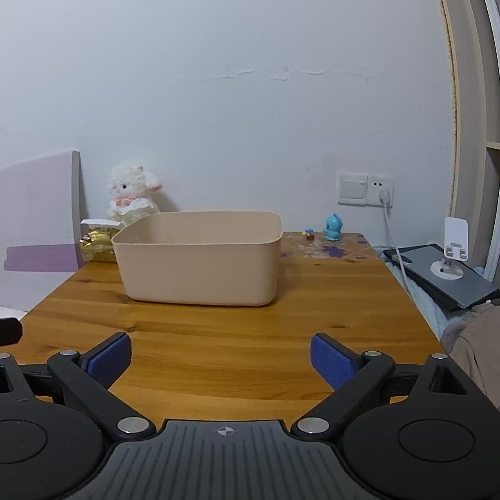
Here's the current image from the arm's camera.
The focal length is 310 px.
Input: Estimate the camera's range to the big beige tub near [219, 258]. (in mm)
Output: roughly 470 mm
Input: Estimate the camera's range to the blue figurine near [334, 223]. (in mm)
Output: roughly 776 mm
Input: Would you mind estimating how wide the big beige tub near [219, 258] is, in mm?
Output: roughly 274 mm
